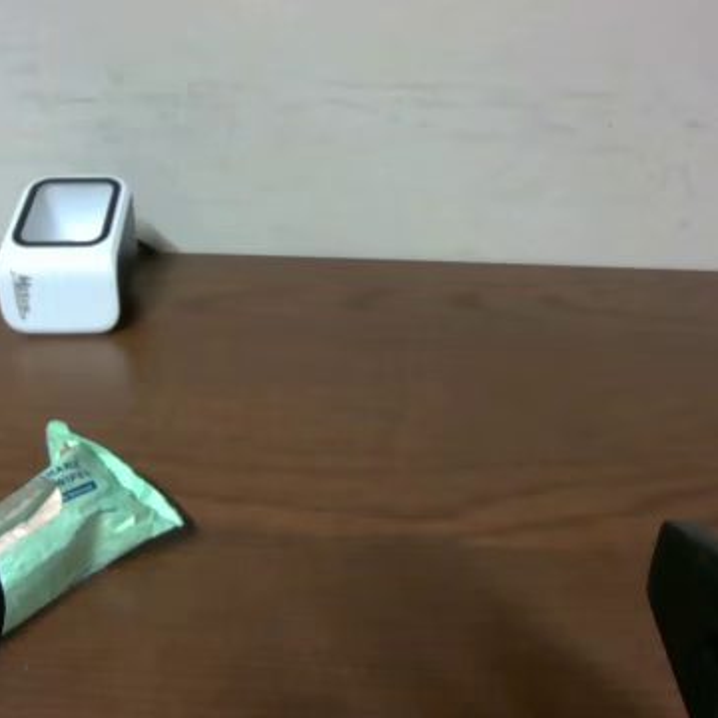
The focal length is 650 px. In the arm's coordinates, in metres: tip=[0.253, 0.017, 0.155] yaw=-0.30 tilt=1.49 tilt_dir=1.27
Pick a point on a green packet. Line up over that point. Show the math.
Green packet: at (86, 511)
Where the gripper would land: below the picture
Error right in the picture ≈ -0.096 m
Error up in the picture ≈ 0.141 m
Picture right, in the arm's axes = (cos(yaw), sin(yaw)) = (cos(-0.30), sin(-0.30)) = (0.955, -0.296)
Picture up, in the arm's axes = (-sin(yaw), cos(yaw)) = (0.296, 0.955)
Move = error right × picture right + error up × picture up = -0.096 × (0.955, -0.296) + 0.141 × (0.296, 0.955) = (-0.050, 0.163) m
Target = tip + move = (0.253, 0.017) + (-0.050, 0.163) = (0.203, 0.180) m
Length of the move = √((-0.050)² + 0.163²) = 0.170 m
Lined up to begin with (within 0.02 m)? 0.170 ≥ 0.02, so no
